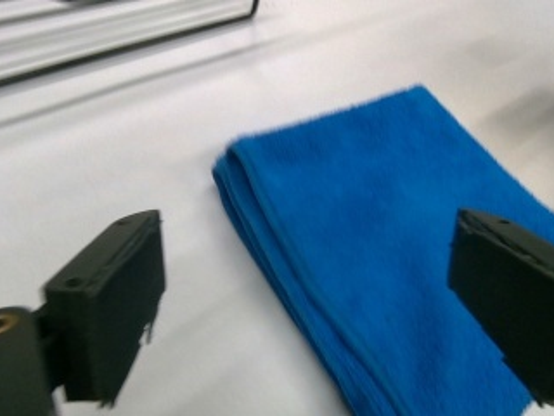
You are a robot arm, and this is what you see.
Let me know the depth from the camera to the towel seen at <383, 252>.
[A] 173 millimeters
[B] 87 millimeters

[A]

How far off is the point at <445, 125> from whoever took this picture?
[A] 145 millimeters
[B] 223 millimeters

[B]

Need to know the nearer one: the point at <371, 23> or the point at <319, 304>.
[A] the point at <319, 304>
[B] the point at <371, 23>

[A]

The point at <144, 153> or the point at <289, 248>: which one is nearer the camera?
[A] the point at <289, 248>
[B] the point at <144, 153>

[A]

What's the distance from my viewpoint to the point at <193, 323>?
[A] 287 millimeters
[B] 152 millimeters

[B]

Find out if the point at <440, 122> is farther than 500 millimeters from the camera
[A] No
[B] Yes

[A]

